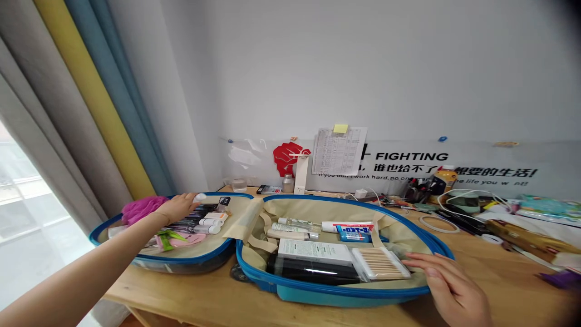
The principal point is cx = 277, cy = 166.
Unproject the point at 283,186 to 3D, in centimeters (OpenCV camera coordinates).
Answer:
(3.2, 14.3, 78.4)

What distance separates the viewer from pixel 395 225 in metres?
0.403

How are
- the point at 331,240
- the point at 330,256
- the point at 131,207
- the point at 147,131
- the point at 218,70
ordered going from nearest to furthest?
the point at 330,256, the point at 331,240, the point at 131,207, the point at 147,131, the point at 218,70

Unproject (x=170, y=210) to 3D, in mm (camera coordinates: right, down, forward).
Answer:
(-275, 151, 369)

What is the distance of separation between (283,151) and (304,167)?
0.151 m

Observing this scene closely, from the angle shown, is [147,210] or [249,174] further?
[249,174]

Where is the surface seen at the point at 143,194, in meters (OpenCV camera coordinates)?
(-0.561, 0.153, 0.599)

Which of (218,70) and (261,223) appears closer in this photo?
(261,223)

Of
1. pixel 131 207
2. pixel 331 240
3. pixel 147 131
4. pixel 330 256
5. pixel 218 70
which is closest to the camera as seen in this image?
pixel 330 256

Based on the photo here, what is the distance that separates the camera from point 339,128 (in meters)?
0.633

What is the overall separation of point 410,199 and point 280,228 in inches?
24.95

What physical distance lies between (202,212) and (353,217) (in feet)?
1.760

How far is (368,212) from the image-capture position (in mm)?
484

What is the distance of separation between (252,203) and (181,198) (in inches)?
8.47

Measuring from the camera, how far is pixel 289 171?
787 mm

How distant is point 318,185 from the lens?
2.620 feet

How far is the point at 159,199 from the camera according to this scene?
19.77 inches

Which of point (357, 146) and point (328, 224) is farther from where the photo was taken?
point (357, 146)

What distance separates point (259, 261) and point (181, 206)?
27.3 centimetres

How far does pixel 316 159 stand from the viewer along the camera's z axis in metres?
0.736

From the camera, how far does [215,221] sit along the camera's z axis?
43.2 cm

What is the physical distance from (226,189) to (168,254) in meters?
0.601

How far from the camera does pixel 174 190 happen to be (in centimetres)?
73.8
